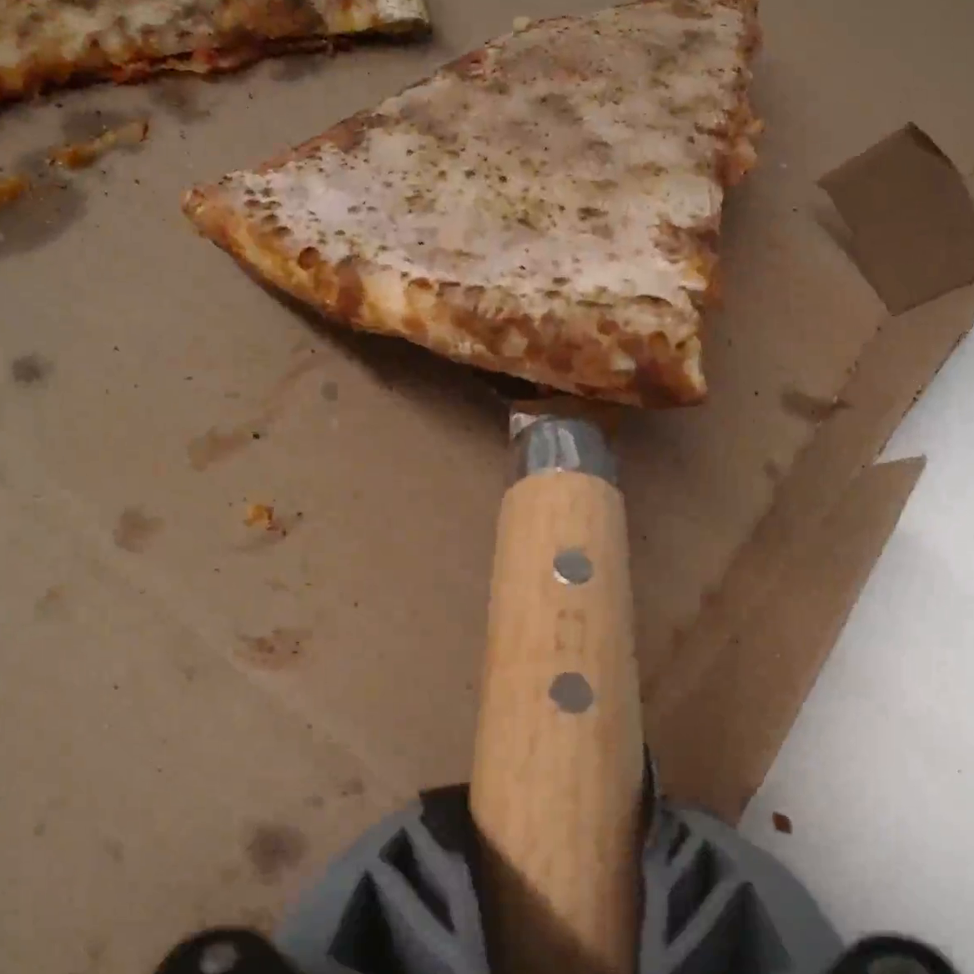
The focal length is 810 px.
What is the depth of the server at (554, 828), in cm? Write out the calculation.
True span: about 2.1 cm
Endpoints: (475, 828), (644, 830)
Span in the image = sqrt((644 - 475)^2 + (830 - 828)^2) = 169 px
Distance = focal length * true span / span in the image = 810 * 2.1 / 169 = 10.1 cm
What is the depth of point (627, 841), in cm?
9.6
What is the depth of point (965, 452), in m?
0.228
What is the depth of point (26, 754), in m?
0.149
